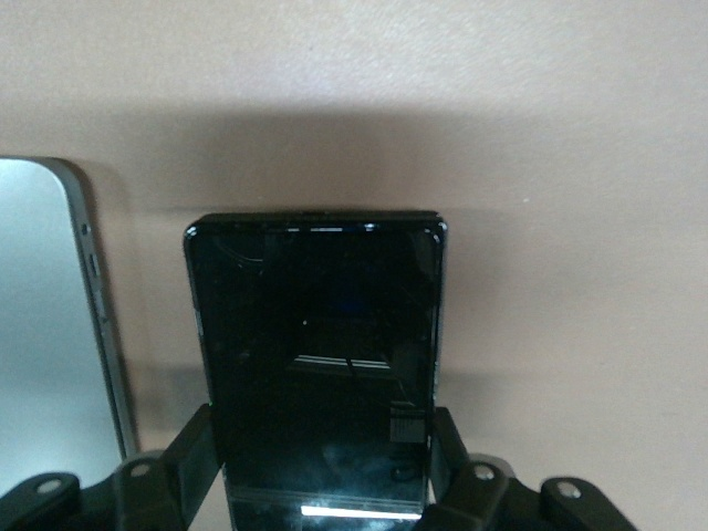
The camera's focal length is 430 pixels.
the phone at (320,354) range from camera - 0.122 m.
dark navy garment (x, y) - Dark navy garment not found.
